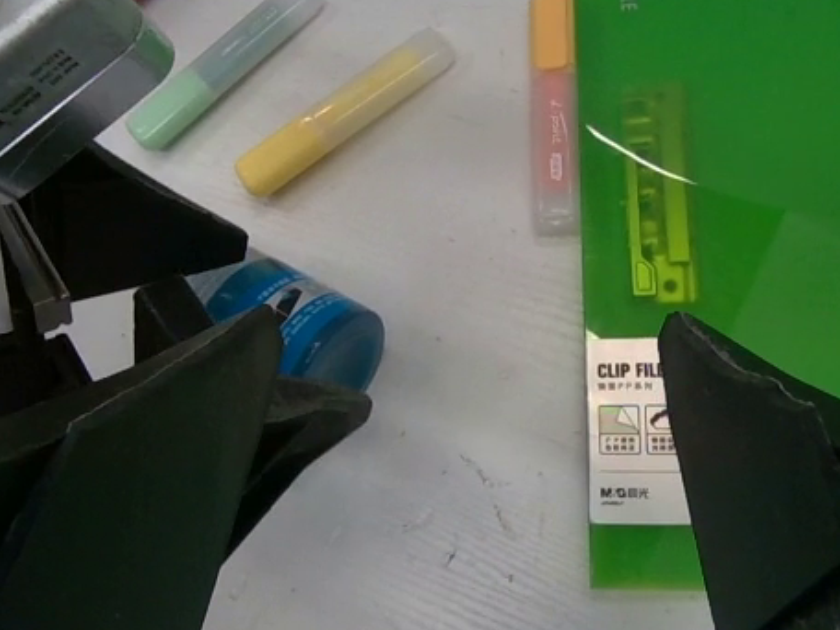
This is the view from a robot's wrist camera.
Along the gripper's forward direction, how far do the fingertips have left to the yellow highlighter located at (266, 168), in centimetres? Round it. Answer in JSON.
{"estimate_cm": 16}
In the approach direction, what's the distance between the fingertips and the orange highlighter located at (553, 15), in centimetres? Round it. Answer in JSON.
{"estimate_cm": 21}
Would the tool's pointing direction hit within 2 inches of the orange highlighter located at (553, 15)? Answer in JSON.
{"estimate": false}
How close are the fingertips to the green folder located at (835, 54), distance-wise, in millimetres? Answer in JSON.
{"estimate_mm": 245}
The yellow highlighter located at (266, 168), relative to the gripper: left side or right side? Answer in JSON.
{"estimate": "left"}
